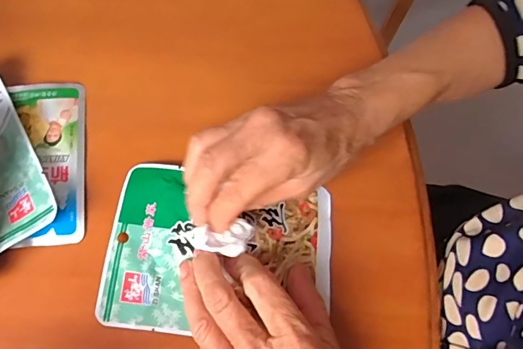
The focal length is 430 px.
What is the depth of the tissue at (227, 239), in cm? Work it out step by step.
Edge pixels: (192, 245), (254, 233)
True size: about 4.1 cm
Apparent size = sqrt((254 - 192)^2 + (245 - 233)^2) = 63 px
Depth = focal length * true size / apparent size = 430 * 4.1 / 63 = 28.0 cm
